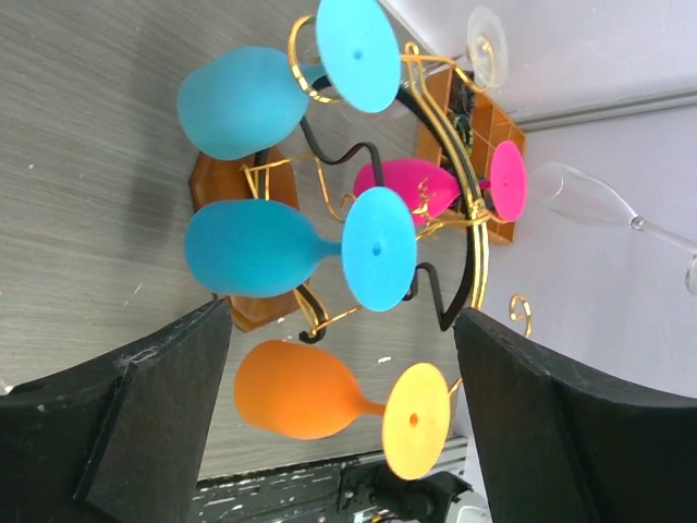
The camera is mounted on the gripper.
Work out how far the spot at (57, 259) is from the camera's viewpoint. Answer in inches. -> roughly 14.5in
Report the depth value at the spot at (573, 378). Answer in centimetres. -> roughly 8.3cm
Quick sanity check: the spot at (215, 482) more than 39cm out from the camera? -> yep
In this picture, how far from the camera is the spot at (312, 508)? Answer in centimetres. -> roughly 60.3cm
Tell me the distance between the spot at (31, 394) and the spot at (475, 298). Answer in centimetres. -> roughly 31.1cm
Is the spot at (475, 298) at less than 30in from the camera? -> yep
